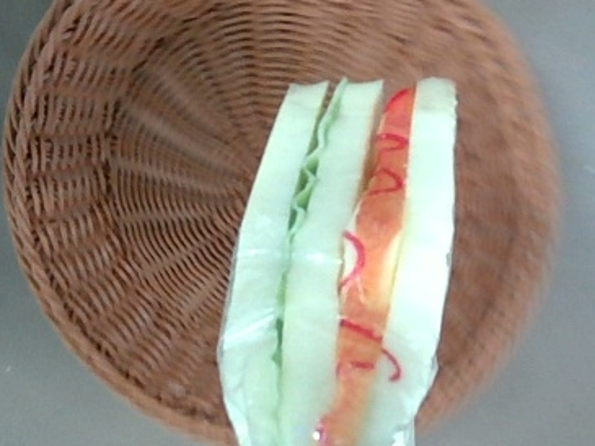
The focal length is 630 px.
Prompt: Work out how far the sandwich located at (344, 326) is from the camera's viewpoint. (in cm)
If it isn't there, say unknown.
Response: 12.9 cm

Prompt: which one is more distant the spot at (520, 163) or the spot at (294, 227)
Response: the spot at (520, 163)

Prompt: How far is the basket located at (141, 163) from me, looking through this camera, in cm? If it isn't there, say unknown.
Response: 38.6 cm

